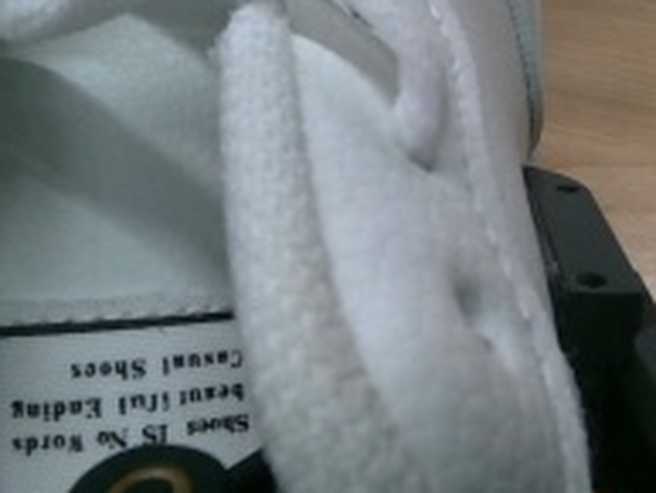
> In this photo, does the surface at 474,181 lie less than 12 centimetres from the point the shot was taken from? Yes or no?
yes
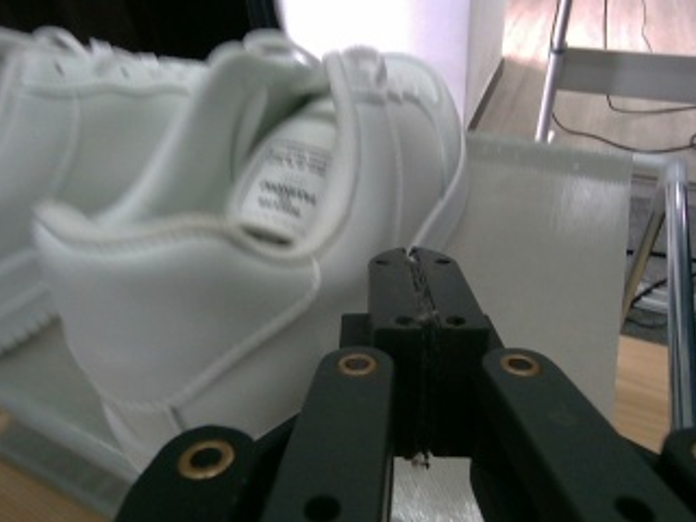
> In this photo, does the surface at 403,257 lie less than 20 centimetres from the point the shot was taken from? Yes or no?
yes
